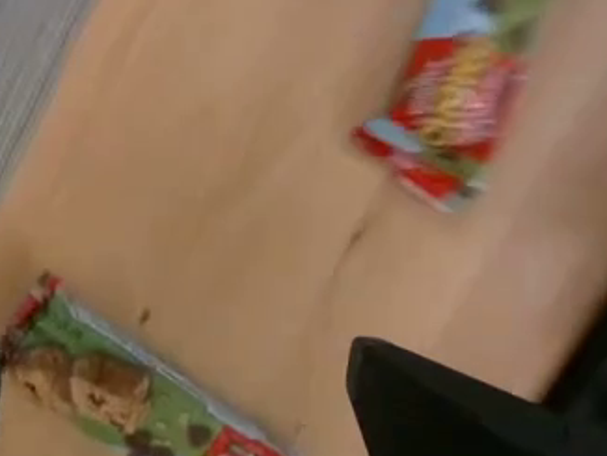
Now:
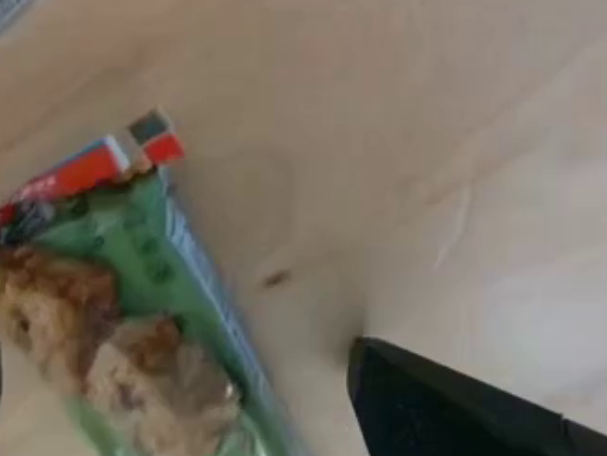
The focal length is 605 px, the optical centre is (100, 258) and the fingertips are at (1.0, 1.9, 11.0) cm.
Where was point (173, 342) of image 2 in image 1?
[100, 363]
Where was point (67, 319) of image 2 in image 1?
[49, 375]
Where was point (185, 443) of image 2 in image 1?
[135, 411]
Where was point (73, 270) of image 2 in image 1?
[41, 352]
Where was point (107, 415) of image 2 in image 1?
[90, 414]
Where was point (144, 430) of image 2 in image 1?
[112, 414]
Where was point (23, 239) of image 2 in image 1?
[14, 349]
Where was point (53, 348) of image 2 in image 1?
[50, 394]
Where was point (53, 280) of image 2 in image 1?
[35, 361]
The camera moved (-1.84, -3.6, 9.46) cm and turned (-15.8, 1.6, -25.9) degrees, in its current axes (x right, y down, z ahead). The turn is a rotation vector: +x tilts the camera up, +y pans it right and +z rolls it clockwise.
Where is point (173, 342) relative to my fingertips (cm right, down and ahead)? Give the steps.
In image 1: (100, 363)
Lens distortion: small
With the camera's turn undone = (100, 363) rotated by (15.8, -1.6, 25.9) degrees = (75, 186)
Parallax in y = 186 − 342 = -156 px
Pixels from centre = 186 − 258 = -72 px
Depth = (focal length × move down − pixels from centre × move ahead) ÷ parallax = (605 × (-3.6) − (-72) × 9.46) ÷ (-156) = (-2178 − (-681.12)) ÷ (-156) = -1496.88 ÷ (-156) = 9.6 cm
Right of the camera = (x − centre x) × depth ÷ focal length = (173 − 100) × 9.6 ÷ 605 = 1.2 cm
Down from the camera = (y − centre y) × depth ÷ focal length = (342 − 258) × 9.6 ÷ 605 = 1.3 cm
Offset = (right, down, depth) − fingertips = (1.2, 1.3, 9.6) − (1.0, 1.9, 11.0) = (0.2, -0.6, -1.4) cm
Is that point where the fingertips would close? yes
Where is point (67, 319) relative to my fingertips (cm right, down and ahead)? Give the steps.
In image 1: (49, 375)
Lens distortion: small
With the camera's turn undone = (49, 375) rotated by (15.8, -1.6, 25.9) degrees = (24, 175)
Parallax in y = 175 − 319 = -144 px
Pixels from centre = 175 − 258 = -83 px
Depth = (focal length × move down − pixels from centre × move ahead) ÷ parallax = (605 × (-3.6) − (-83) × 9.46) ÷ (-144) = (-2178 − (-785.18)) ÷ (-144) = -1392.82 ÷ (-144) = 9.7 cm
Right of the camera = (x − centre x) × depth ÷ focal length = (67 − 100) × 9.7 ÷ 605 = -0.5 cm
Down from the camera = (y − centre y) × depth ÷ focal length = (319 − 258) × 9.7 ÷ 605 = 1.0 cm
Offset = (right, down, depth) − fingertips = (-0.5, 1.0, 9.7) − (1.0, 1.9, 11.0) = (-1.5, -0.9, -1.3) cm
Is that point where the fingertips would close? maybe
